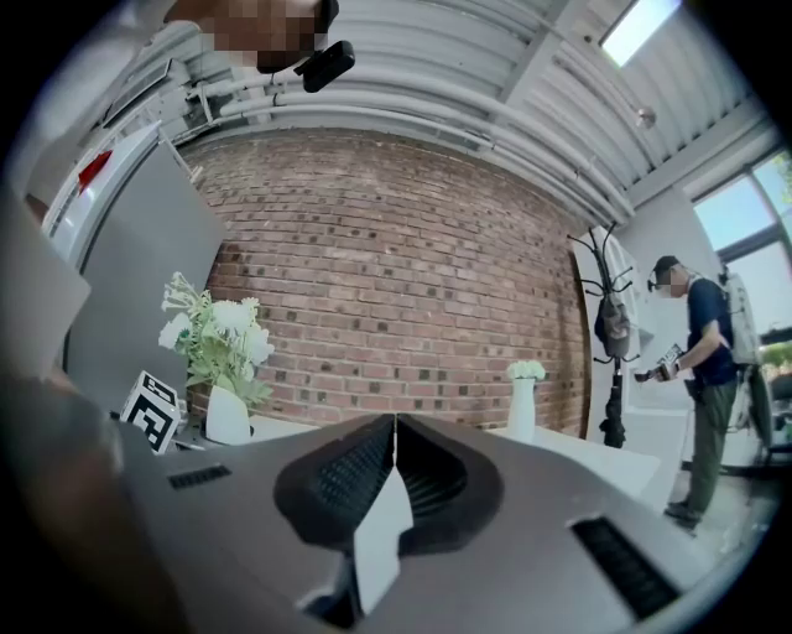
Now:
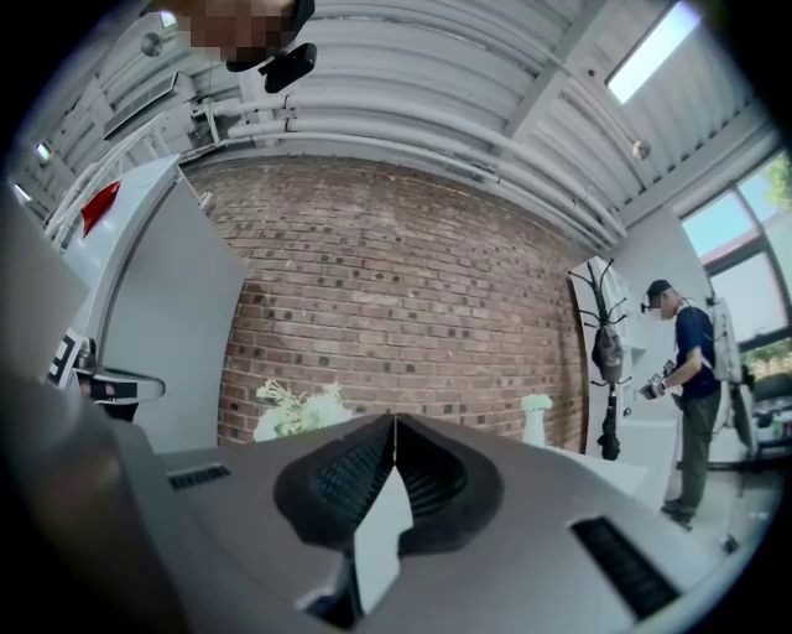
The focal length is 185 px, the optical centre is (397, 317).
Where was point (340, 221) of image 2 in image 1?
[321, 182]
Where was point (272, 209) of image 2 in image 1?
[257, 177]
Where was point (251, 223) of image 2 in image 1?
[237, 190]
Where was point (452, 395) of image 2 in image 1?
[430, 360]
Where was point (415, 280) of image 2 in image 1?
[393, 237]
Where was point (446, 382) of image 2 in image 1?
[423, 344]
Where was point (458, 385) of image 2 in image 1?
[437, 349]
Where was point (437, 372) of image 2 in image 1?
[413, 332]
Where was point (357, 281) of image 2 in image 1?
[331, 237]
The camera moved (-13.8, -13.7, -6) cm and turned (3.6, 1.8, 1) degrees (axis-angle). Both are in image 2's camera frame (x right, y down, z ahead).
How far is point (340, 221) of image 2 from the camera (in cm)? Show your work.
In image 1: (321, 182)
Lens distortion: too large to triangulate
Estimated depth ~ 91.5 cm
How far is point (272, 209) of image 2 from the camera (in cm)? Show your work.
In image 1: (257, 177)
Lens distortion: too large to triangulate
Estimated depth ~ 85.4 cm
